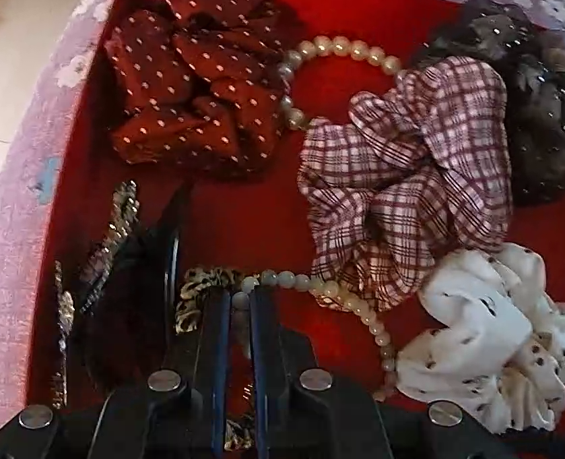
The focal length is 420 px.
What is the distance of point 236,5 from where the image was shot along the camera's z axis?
156 millimetres

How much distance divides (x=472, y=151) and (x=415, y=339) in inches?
2.62

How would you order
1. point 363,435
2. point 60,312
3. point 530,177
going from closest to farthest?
point 363,435 < point 60,312 < point 530,177

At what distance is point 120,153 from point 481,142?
0.132 meters

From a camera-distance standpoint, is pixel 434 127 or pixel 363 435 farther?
pixel 434 127

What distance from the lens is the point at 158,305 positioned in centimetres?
12.2

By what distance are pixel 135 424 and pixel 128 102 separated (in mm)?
123

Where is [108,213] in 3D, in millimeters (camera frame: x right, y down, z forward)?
(-70, -6, 156)

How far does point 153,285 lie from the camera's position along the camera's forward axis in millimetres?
123

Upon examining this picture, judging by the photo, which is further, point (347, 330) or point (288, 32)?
point (288, 32)

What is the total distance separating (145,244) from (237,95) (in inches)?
2.60

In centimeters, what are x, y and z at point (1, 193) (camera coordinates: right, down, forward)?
(-13.6, -1.5, 16.8)

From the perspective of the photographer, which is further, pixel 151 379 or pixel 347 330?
pixel 347 330

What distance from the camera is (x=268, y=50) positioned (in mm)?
159

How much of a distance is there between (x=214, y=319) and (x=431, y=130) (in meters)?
0.092

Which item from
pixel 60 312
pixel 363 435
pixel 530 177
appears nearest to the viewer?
pixel 363 435

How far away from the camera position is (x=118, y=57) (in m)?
0.140

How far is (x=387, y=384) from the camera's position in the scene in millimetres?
143

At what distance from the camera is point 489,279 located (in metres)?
0.125

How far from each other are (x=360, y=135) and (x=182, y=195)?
67 millimetres

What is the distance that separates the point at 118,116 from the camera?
0.153 m

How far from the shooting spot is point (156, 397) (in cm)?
7.5

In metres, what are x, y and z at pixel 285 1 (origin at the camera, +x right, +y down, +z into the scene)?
(0.003, -0.106, 0.173)
